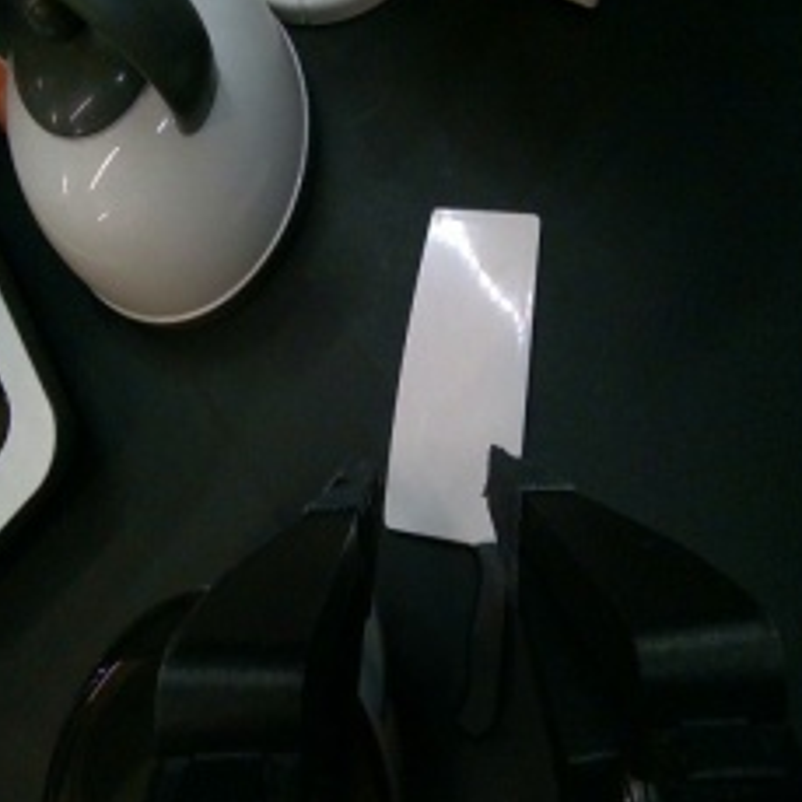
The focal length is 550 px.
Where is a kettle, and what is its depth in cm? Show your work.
Position in the image: (159, 124)
Endpoints: (20, 172), (298, 67)
Span in the image = √((298 − 20)² + (172 − 67)²) = 297 px
Actual span ≈ 10.6 cm
Distance from the camera = focal length × actual span ÷ span in the image = 550 × 10.6 ÷ 297 = 19.6 cm
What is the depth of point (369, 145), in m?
0.23
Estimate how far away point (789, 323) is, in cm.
20.4
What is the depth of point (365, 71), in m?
0.24
